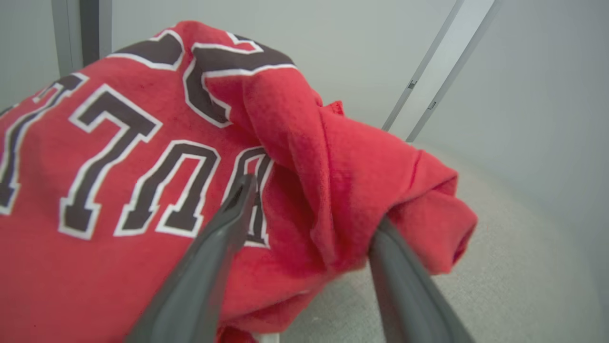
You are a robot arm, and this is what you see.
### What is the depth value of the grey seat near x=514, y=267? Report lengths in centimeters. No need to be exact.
~30 cm

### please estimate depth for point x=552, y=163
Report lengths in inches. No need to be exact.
~24 in

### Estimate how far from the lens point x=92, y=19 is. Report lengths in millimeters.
~356 mm

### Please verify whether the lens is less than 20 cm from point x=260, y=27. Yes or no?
No

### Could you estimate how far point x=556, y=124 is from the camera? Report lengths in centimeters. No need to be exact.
~59 cm

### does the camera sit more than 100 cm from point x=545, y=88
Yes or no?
No

